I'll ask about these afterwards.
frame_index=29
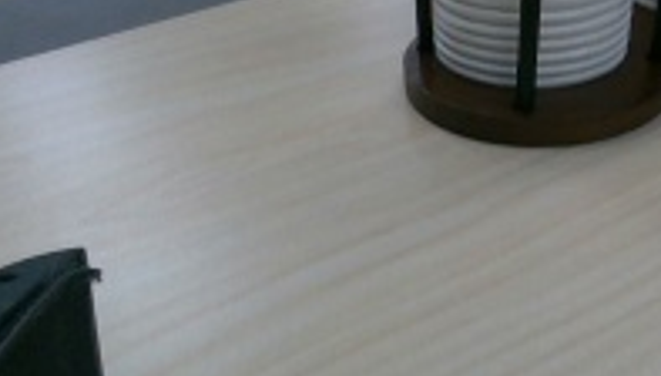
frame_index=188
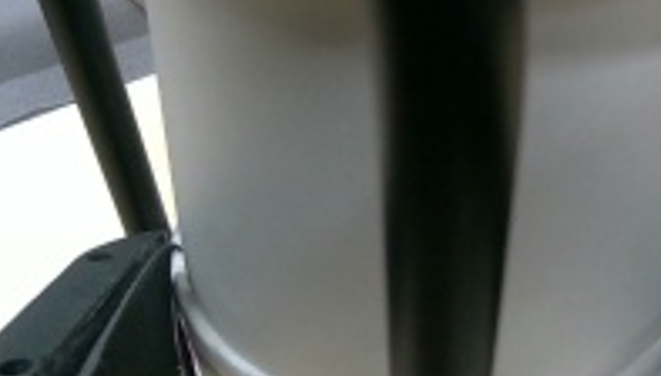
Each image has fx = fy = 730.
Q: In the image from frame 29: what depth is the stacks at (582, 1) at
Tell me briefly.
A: That's 24.4 centimetres.
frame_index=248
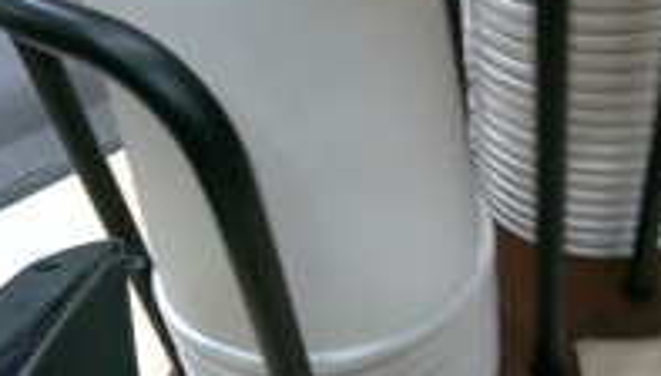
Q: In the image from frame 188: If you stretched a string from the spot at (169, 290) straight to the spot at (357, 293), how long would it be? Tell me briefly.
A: Somewhere around 3.7 centimetres.
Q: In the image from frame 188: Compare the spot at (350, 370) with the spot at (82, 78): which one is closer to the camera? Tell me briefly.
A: I'd say the spot at (350, 370).
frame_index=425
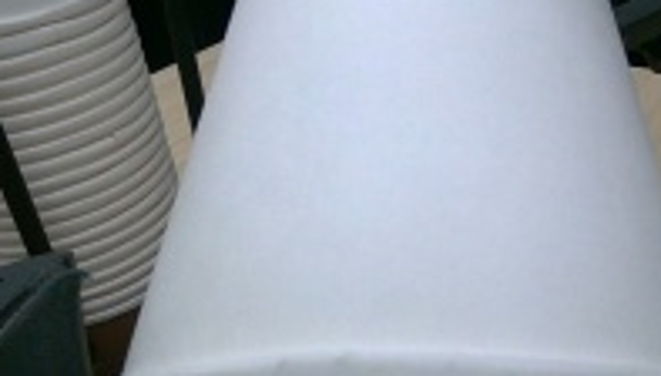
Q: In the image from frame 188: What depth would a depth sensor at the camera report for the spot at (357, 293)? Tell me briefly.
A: Roughly 6.1 centimetres.
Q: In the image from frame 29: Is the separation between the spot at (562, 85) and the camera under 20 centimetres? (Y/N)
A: N
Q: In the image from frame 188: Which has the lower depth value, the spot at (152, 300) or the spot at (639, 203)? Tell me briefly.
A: The spot at (639, 203).
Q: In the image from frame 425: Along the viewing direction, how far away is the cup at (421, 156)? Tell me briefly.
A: Somewhere near 6.4 centimetres.
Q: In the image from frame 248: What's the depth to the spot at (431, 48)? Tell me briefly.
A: Its depth is about 12.0 centimetres.
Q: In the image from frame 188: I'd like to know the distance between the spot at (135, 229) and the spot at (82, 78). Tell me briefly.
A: They're about 2.0 centimetres apart.
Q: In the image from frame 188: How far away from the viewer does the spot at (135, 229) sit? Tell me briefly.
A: Its depth is about 9.6 centimetres.
